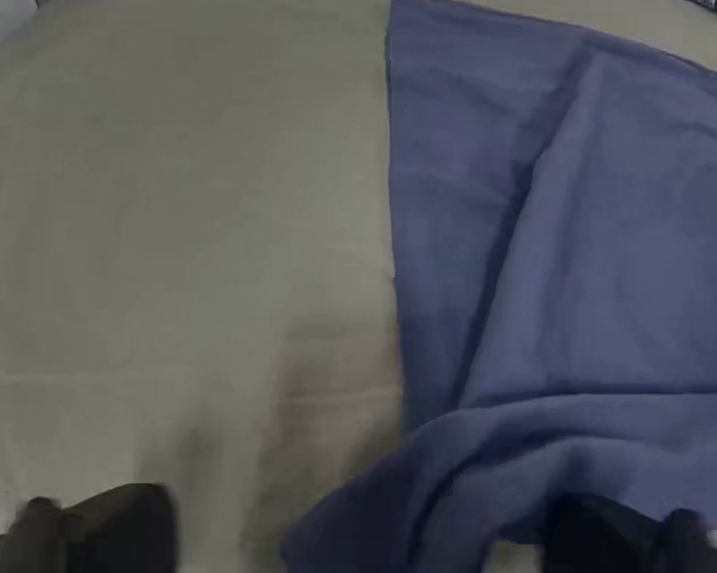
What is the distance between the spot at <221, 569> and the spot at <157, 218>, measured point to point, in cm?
Straight line: 16.3 centimetres.
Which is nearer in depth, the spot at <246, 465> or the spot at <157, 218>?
Looks like the spot at <246, 465>.
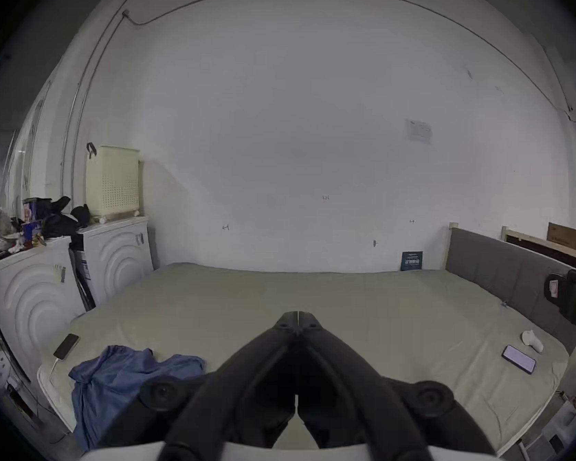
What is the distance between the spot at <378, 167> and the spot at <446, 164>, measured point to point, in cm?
Straight line: 57.5 centimetres.
